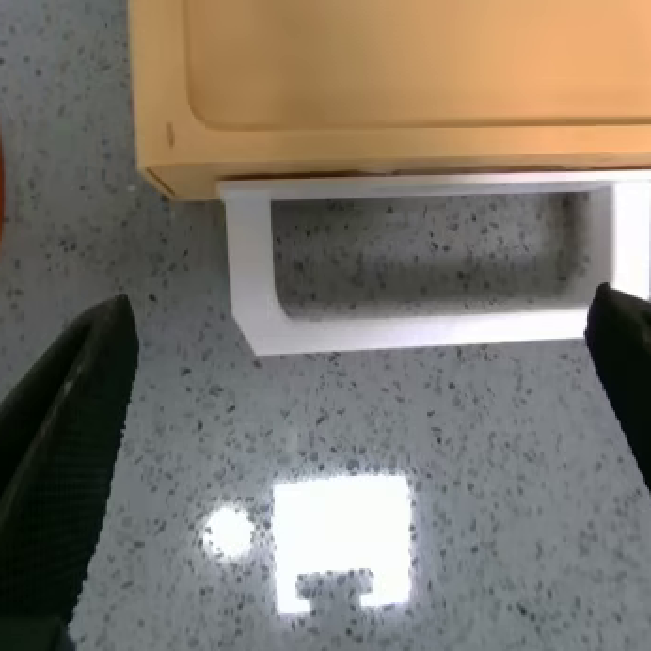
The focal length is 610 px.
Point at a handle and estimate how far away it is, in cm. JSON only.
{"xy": [281, 335], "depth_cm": 20.1}
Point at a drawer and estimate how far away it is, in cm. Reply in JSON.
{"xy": [294, 87], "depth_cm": 16.6}
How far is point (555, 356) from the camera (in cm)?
25.5
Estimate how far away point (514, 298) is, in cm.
25.1
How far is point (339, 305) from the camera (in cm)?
24.4
